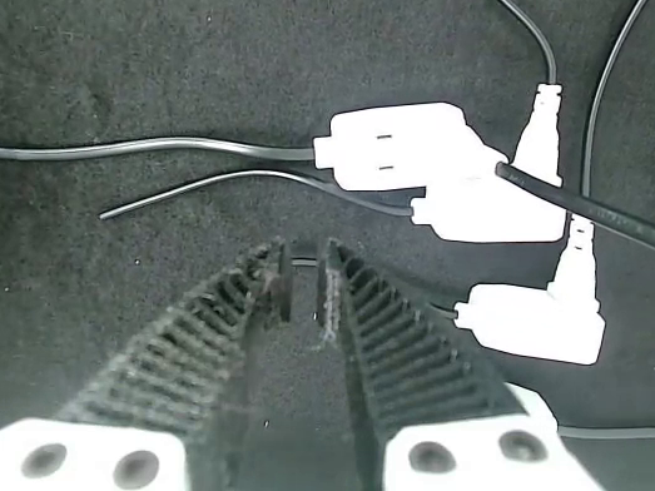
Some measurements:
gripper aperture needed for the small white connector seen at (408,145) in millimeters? 34 millimetres
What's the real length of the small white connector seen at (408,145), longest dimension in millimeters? 65 millimetres
